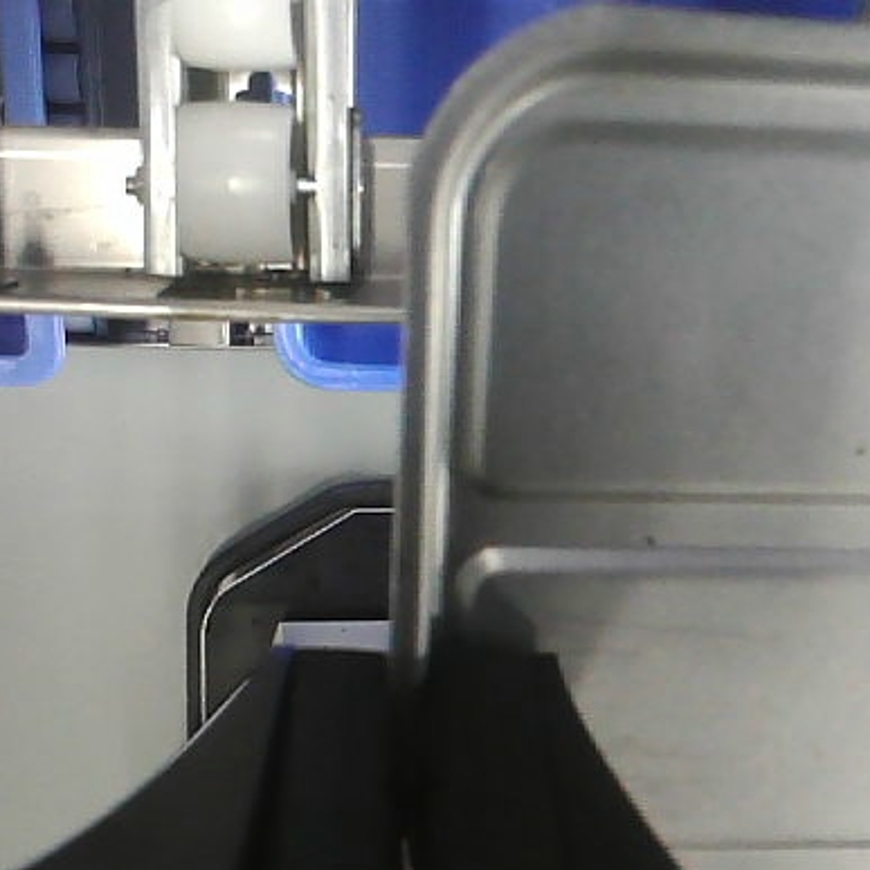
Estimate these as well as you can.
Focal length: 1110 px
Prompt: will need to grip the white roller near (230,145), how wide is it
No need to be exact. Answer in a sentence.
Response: The estimated width of the white roller near (230,145) is 1 inch.

